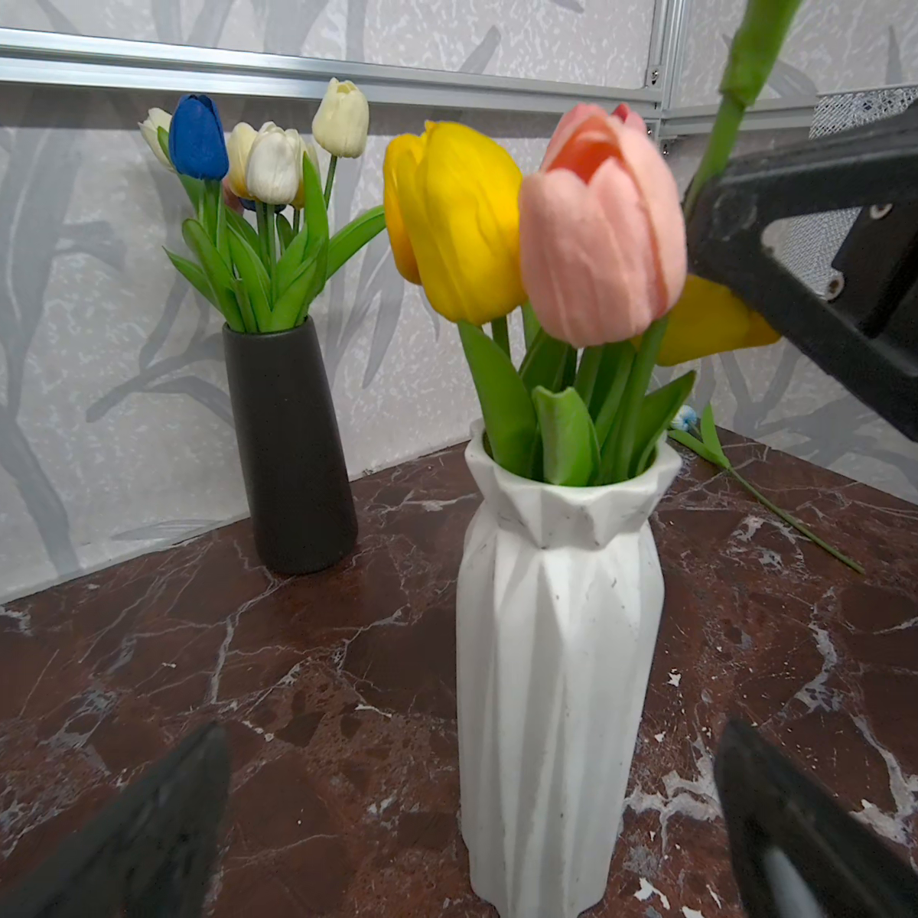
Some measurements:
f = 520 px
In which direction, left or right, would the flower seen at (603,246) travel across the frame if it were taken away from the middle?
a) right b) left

a)

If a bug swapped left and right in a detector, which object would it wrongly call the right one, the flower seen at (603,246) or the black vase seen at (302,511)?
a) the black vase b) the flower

a)

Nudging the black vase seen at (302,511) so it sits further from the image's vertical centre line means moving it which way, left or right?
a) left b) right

a)

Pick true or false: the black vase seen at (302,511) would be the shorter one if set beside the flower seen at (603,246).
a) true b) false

b)

